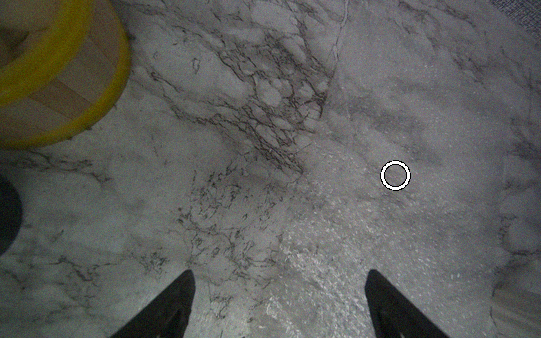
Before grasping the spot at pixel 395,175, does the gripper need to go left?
No
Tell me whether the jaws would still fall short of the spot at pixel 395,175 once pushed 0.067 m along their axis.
Yes
